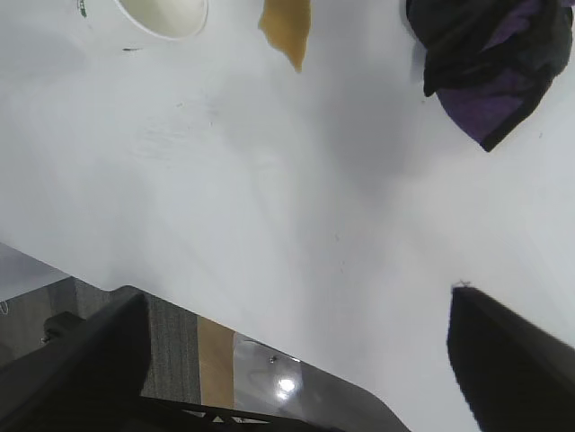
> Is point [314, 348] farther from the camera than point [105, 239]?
No
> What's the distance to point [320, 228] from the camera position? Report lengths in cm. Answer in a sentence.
I'd say 37.1 cm.
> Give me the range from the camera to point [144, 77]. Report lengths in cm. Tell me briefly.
Roughly 44.7 cm from the viewpoint.
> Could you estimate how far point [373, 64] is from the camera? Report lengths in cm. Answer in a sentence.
The depth is 32.4 cm.
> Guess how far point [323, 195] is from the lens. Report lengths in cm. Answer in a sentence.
The camera is 36.5 cm from point [323, 195].
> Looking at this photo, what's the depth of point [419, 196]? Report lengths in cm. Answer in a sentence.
The depth is 32.4 cm.
